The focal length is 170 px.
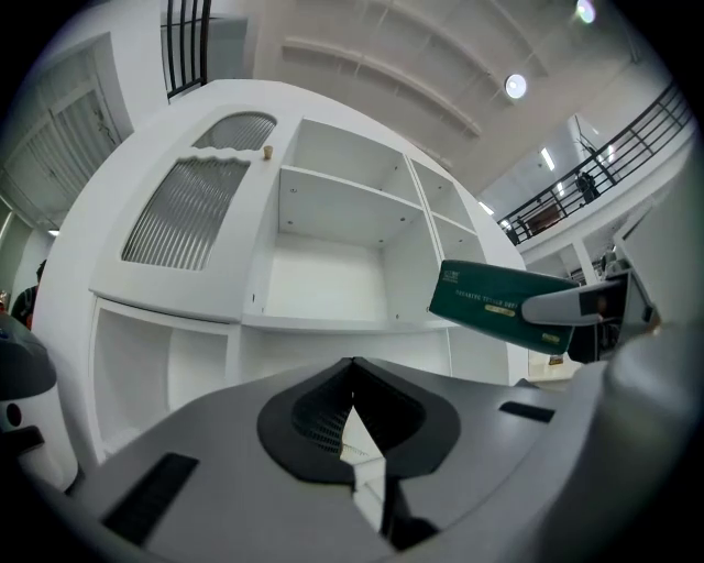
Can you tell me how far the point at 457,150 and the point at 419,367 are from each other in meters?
4.408

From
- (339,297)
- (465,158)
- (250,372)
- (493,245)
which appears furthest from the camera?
(465,158)

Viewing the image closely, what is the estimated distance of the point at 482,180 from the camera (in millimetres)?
3173

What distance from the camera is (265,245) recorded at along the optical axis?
1.054 ft

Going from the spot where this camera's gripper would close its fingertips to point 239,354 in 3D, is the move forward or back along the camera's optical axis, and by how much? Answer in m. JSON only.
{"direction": "forward", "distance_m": 0.072}

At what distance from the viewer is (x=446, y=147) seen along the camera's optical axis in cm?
276.6

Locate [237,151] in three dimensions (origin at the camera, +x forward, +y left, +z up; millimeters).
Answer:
(258, 243, 275)

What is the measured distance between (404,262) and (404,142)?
1.453 metres

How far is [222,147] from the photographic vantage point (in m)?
0.256

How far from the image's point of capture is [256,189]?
24.7cm

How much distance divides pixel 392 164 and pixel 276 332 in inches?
29.05

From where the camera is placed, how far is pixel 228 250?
0.200 m

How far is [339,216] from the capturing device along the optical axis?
0.455 meters

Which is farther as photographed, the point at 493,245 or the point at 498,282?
the point at 493,245

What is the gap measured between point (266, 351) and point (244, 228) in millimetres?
317

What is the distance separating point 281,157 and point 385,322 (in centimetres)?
39.6

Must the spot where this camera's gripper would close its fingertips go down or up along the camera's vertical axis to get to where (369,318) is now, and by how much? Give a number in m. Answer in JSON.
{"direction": "down", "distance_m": 0.072}

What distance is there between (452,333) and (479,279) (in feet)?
1.887

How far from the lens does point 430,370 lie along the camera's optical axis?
54.4cm

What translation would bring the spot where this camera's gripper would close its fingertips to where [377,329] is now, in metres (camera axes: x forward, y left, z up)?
(0.151, -0.035, -0.027)

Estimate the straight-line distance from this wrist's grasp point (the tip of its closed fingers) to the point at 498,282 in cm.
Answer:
16.2

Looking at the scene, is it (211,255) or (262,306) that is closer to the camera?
(211,255)

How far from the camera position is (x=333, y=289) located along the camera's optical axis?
519mm

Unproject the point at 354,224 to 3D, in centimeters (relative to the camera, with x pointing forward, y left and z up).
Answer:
(49.4, -1.0, 17.0)

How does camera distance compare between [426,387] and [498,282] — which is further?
[498,282]

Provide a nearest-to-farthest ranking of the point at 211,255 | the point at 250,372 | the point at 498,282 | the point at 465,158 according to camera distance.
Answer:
the point at 498,282, the point at 211,255, the point at 250,372, the point at 465,158

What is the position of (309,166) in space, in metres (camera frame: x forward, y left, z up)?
(0.587, 0.169, 0.461)
